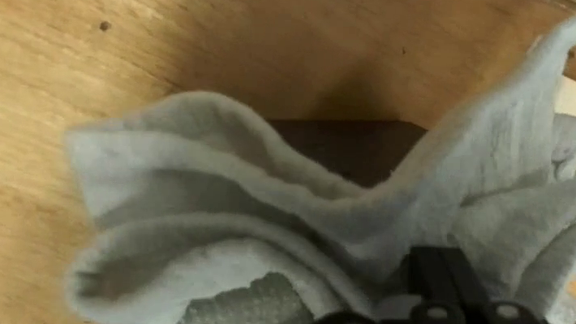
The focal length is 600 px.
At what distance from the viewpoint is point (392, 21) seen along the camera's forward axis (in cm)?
31.2

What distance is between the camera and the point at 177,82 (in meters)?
0.301

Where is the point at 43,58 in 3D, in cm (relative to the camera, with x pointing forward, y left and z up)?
(28.9, 11.2, 4.7)

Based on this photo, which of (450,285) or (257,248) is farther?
(257,248)

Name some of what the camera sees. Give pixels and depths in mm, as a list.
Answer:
- cloth (370, 235): 170 mm

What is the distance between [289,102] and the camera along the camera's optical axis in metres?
0.313

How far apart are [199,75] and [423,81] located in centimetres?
11.9

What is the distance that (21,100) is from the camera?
29.1cm

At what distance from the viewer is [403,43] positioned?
0.316 meters

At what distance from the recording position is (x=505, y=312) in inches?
4.84

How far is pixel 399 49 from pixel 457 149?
0.537 ft

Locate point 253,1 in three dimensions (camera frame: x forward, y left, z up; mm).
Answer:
(298, 16, 78)

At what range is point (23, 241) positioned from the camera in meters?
0.306

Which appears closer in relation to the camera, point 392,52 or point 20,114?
point 20,114

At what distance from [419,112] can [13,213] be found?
0.707 ft

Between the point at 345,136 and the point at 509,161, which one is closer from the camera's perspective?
the point at 509,161

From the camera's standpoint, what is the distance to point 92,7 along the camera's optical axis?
28.7 centimetres
